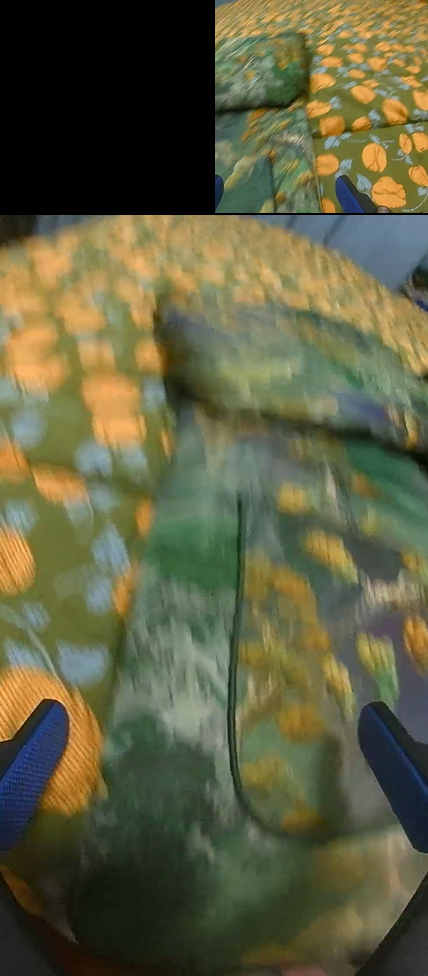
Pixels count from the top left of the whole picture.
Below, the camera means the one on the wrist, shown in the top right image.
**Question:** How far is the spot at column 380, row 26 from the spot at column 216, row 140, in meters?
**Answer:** 0.586

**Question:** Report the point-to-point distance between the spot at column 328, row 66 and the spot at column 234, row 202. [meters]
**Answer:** 0.283

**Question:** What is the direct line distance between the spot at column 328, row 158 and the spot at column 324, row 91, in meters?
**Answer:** 0.122

